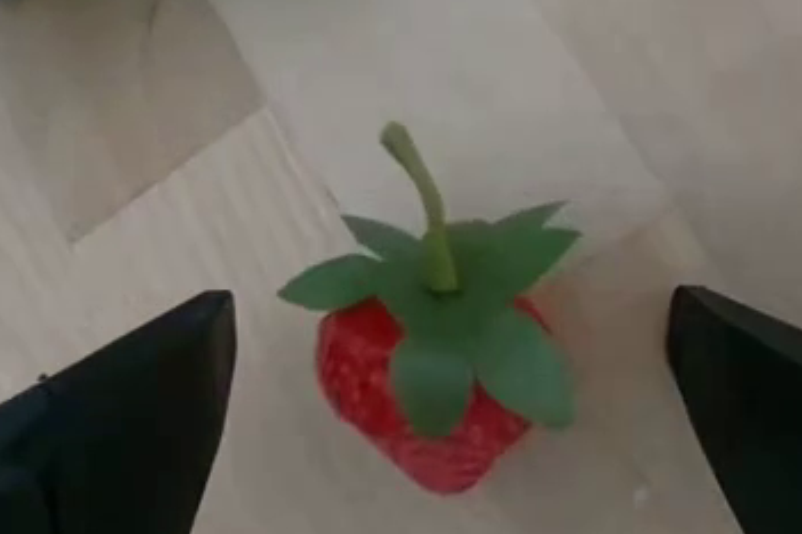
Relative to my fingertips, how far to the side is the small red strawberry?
Left 4 mm
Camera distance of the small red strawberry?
89 mm
